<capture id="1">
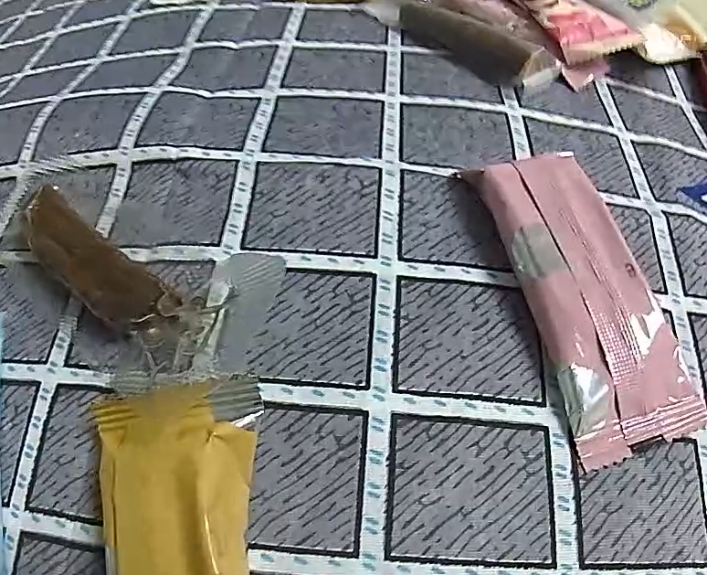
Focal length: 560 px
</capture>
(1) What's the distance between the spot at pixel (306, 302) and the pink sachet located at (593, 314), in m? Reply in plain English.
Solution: In the real scene, the spot at pixel (306, 302) and the pink sachet located at (593, 314) are separated by 0.071 m, point to point.
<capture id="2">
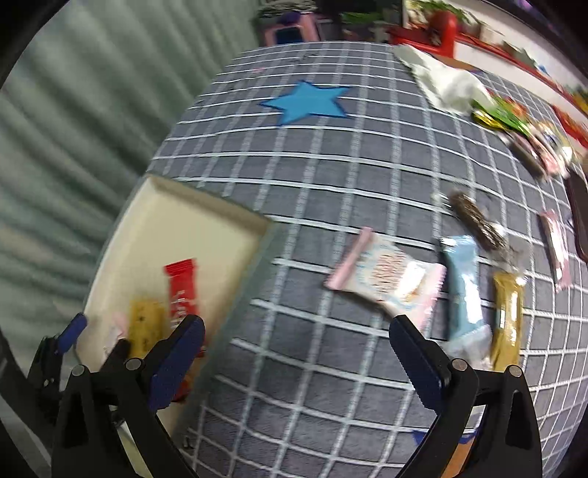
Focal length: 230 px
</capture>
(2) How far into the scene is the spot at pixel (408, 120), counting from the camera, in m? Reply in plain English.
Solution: From the viewpoint of this photo, the spot at pixel (408, 120) is 0.208 m away.
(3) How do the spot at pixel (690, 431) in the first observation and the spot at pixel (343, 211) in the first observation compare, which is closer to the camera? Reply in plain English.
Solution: Comparing how far the spot at pixel (690, 431) in the first observation and the spot at pixel (343, 211) in the first observation are from the camera, the nearer is the spot at pixel (690, 431) in the first observation.
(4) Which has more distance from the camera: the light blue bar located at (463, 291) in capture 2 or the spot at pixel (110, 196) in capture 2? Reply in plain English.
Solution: Ranking the spot at pixel (110, 196) in capture 2 and the light blue bar located at (463, 291) in capture 2 by depth, the farther comes out as the spot at pixel (110, 196) in capture 2.
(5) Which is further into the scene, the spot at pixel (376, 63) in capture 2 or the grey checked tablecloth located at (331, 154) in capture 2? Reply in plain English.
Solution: Comparing how far the spot at pixel (376, 63) in capture 2 and the grey checked tablecloth located at (331, 154) in capture 2 are from the camera, the farther is the spot at pixel (376, 63) in capture 2.
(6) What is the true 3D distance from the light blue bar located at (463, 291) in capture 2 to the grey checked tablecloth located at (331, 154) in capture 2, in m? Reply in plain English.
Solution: The grey checked tablecloth located at (331, 154) in capture 2 lies at a distance from the light blue bar located at (463, 291) in capture 2 of about 0.173 m.
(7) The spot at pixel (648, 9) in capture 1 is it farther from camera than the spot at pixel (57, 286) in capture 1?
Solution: yes
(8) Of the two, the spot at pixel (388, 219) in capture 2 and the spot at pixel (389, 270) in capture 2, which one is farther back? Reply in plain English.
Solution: Comparing the spot at pixel (389, 270) in capture 2 and the spot at pixel (388, 219) in capture 2, the more distant object is the spot at pixel (388, 219) in capture 2.
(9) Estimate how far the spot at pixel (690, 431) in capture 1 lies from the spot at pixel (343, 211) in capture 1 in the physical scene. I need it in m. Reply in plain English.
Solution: The spot at pixel (343, 211) in capture 1 and the spot at pixel (690, 431) in capture 1 are 0.110 m apart.
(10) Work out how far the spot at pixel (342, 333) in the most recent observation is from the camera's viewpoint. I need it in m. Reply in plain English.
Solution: The estimated depth of the spot at pixel (342, 333) in the most recent observation from the camera is 0.159 m.
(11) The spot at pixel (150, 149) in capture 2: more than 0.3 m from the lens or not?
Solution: yes
